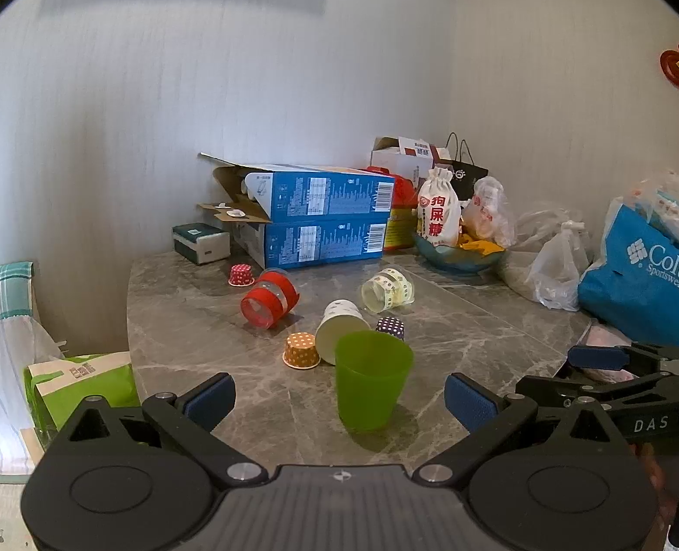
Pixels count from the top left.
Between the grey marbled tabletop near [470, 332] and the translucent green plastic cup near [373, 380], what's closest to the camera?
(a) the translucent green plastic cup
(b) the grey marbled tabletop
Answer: (a)
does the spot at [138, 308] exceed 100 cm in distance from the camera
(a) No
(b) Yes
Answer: (a)
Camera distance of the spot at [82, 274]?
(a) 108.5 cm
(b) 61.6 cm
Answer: (b)
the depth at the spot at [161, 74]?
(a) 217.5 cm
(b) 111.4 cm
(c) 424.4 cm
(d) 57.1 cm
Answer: (d)
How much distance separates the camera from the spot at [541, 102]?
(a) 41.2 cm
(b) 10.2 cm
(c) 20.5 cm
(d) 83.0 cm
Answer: (d)
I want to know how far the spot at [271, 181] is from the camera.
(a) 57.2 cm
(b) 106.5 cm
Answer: (a)
